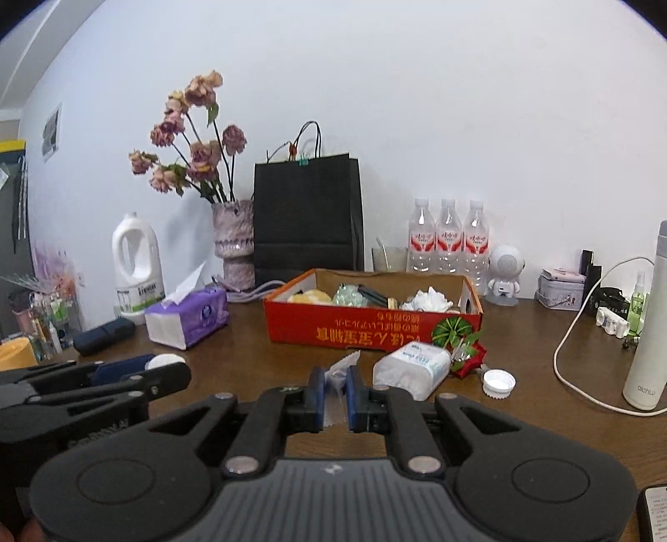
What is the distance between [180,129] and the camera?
0.578m

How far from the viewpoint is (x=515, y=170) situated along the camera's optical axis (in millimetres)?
588

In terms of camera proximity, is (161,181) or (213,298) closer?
(213,298)

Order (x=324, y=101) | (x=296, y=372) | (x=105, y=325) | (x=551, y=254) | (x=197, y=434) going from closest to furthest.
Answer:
(x=197, y=434)
(x=296, y=372)
(x=105, y=325)
(x=551, y=254)
(x=324, y=101)

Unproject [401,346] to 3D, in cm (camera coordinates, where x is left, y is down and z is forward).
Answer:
(-9.4, 6.6, 43.3)

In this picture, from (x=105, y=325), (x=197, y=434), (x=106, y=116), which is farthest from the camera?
(x=106, y=116)

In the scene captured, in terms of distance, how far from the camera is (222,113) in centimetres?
78.1

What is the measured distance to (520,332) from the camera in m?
0.482

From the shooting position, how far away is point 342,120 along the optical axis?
687 mm

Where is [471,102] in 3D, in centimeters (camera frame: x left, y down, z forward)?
(-32.0, -46.6, 57.0)

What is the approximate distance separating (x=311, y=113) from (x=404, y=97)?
244mm

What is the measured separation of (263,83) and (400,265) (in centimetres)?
65.0

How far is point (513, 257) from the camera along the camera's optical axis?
591mm

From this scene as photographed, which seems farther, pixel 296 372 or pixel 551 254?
pixel 551 254

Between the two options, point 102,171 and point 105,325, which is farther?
point 102,171

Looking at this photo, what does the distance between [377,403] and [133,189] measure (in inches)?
51.45

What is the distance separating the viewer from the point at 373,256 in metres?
0.747

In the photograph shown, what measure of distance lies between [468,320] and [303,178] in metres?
0.480

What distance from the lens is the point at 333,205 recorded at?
2.146 ft

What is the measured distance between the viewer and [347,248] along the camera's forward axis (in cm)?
66.7

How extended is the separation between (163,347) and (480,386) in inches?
19.58

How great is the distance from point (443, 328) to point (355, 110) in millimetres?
584

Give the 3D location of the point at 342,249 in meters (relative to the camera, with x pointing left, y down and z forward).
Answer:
(-0.013, -0.111, 0.671)
